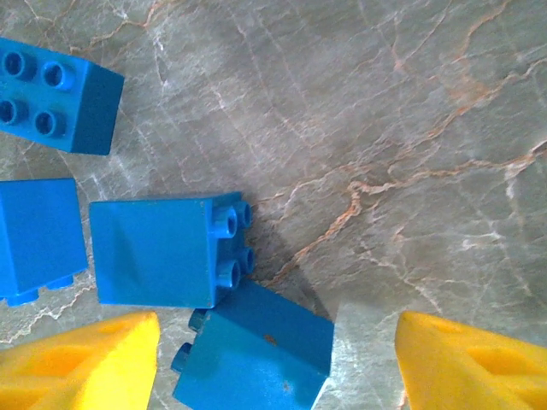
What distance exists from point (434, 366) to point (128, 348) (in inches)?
2.71

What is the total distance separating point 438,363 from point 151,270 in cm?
7.7

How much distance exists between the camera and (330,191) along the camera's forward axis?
0.115 m

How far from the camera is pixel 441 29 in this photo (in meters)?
0.104

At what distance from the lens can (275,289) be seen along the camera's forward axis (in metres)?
0.123

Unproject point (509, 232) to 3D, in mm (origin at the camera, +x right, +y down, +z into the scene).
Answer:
(74, 10, 105)

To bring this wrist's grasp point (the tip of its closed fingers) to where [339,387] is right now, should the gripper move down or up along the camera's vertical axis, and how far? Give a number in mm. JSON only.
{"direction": "down", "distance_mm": 32}

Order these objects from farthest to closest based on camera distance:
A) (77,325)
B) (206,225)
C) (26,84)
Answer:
(77,325), (26,84), (206,225)

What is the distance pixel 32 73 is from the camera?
0.369 feet

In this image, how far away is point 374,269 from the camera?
0.115m

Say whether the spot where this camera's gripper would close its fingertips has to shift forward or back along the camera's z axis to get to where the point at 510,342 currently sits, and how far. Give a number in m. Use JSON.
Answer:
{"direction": "back", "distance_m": 0.021}

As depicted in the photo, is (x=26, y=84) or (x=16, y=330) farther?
(x=16, y=330)

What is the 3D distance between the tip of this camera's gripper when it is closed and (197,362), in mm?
26

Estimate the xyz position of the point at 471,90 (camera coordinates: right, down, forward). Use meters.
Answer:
(0.061, -0.035, 0.103)

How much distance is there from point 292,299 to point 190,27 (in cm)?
10.6

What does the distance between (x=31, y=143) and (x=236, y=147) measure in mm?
91

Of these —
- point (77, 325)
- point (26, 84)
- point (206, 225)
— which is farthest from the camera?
point (77, 325)

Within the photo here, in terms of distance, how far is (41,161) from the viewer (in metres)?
0.139

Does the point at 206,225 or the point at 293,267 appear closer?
the point at 206,225

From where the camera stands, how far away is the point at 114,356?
7.0 cm

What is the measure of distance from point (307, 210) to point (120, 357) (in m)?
0.071

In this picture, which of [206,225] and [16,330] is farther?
[16,330]

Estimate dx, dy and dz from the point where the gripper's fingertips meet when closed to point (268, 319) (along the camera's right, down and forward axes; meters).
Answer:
(-0.003, 0.001, 0.011)

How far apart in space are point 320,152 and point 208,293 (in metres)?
0.059

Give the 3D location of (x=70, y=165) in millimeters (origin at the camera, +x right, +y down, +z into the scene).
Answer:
(-85, -15, 136)

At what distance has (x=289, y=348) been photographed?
94mm

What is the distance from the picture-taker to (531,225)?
10.3 cm
